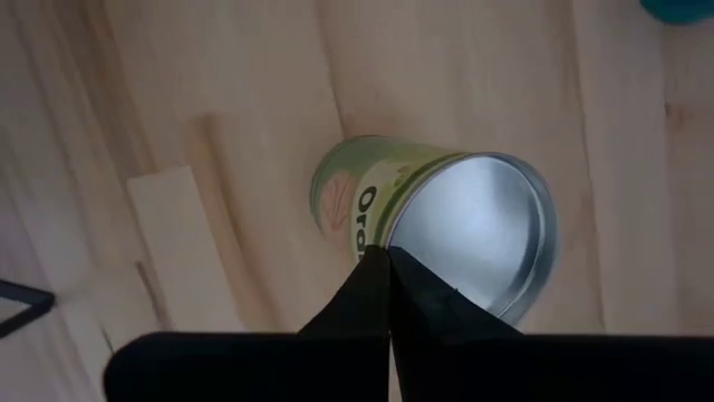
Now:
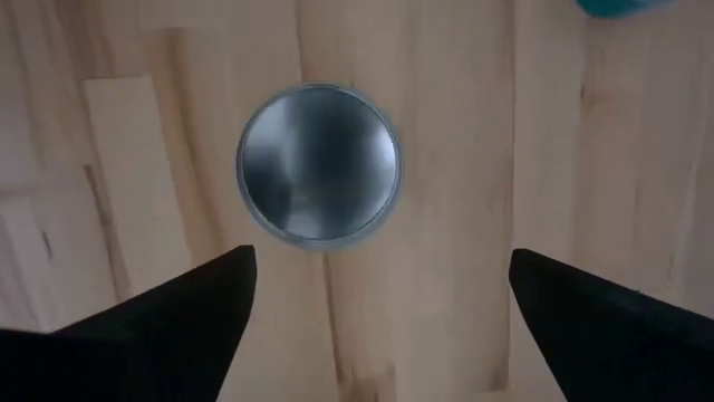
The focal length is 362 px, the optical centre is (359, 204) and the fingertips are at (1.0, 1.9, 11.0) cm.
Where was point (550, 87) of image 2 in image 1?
[626, 110]
